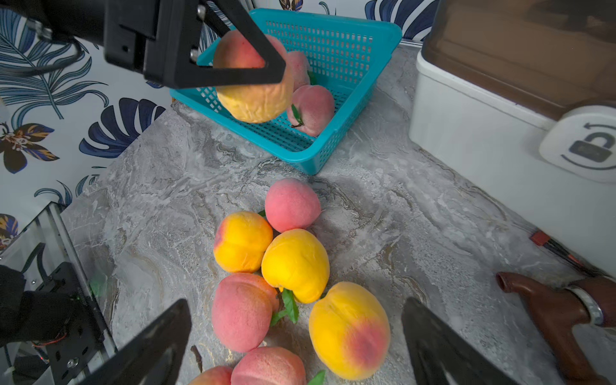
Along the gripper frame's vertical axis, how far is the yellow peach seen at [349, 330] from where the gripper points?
Down by 108 mm.

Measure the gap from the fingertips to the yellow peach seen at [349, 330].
131 mm.

